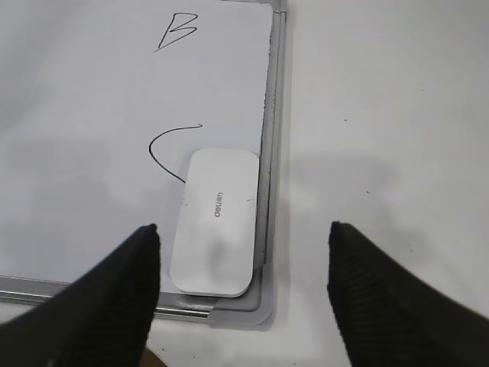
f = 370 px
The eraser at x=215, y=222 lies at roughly 29 centimeters from the camera.
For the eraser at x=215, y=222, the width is 6 centimeters.
